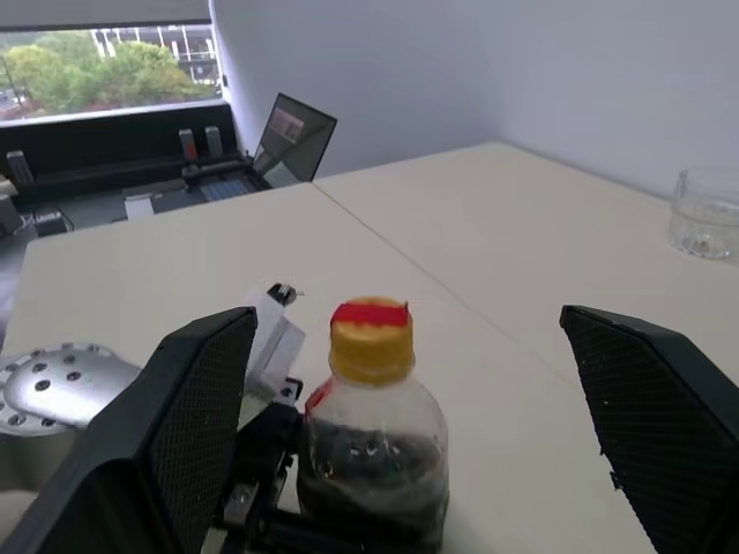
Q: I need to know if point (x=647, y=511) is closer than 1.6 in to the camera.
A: No.
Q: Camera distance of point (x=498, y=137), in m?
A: Around 0.90 m.
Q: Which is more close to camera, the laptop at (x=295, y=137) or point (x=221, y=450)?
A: Point (x=221, y=450).
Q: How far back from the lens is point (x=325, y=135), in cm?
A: Around 94 cm.
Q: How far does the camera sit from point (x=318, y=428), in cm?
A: Around 18 cm.
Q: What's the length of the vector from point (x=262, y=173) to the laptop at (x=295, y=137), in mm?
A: Around 113 mm.
